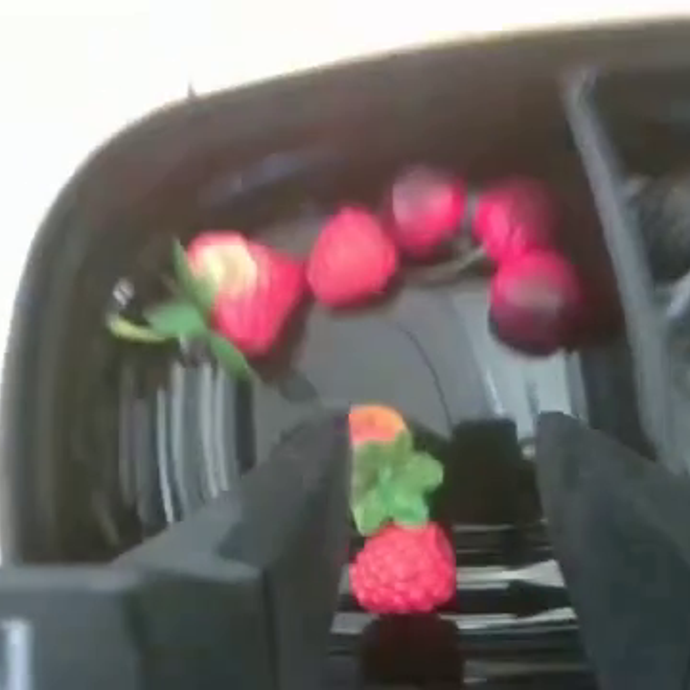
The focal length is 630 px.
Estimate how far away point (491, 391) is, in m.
0.18
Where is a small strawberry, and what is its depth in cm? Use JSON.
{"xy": [399, 562], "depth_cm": 15.2}
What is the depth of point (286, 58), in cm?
20.9
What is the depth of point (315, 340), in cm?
18.7
